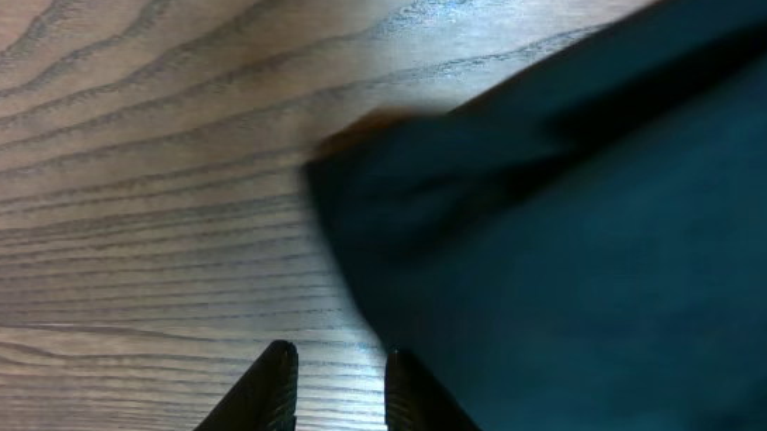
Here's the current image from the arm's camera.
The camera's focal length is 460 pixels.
**how far left-right is the dark cloth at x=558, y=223 relative to the hand**
75 mm right.

**How far ahead of the fingertips is the dark cloth, measured along the gripper's pointing direction?**
The dark cloth is 69 mm ahead.

